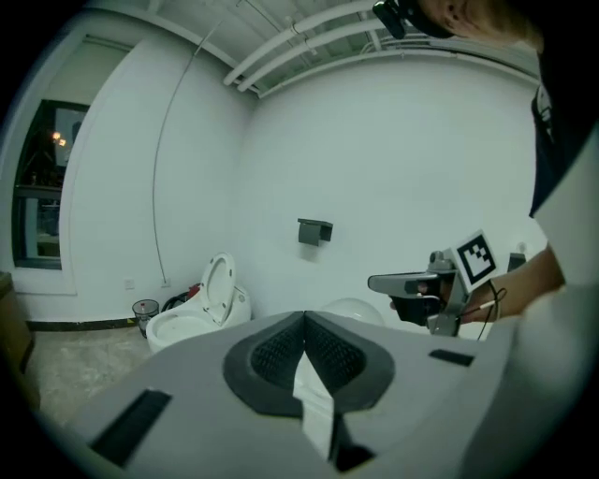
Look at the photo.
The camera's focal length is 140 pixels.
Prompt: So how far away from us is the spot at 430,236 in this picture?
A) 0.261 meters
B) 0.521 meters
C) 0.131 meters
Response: B) 0.521 meters

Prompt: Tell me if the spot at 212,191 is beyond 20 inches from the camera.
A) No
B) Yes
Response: B) Yes

